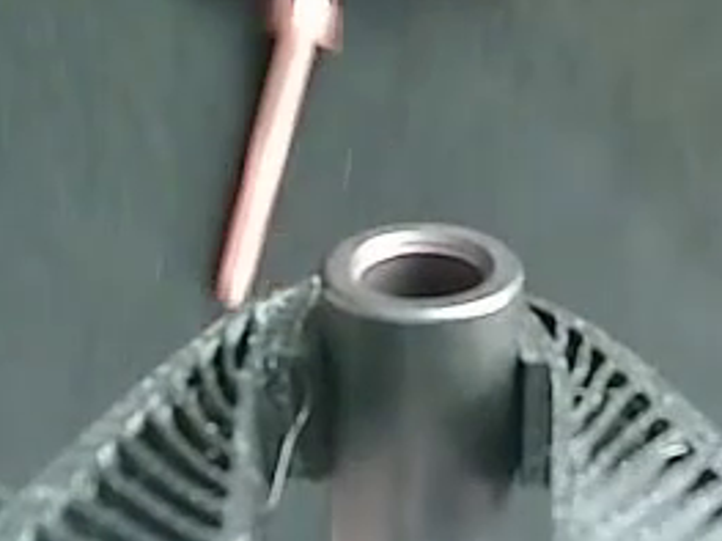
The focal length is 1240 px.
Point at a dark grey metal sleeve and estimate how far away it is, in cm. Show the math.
Location: (393, 531)
Edge pixels: (333, 431), (517, 431)
Size in pixels = 517 - 333 = 184 px
Physical size ≈ 1.8 cm
Distance = focal length × physical size / size in pixels = 1240 × 1.8 / 184 = 12.1 cm
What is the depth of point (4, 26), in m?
0.315
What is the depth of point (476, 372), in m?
0.119
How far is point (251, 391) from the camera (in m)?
0.114
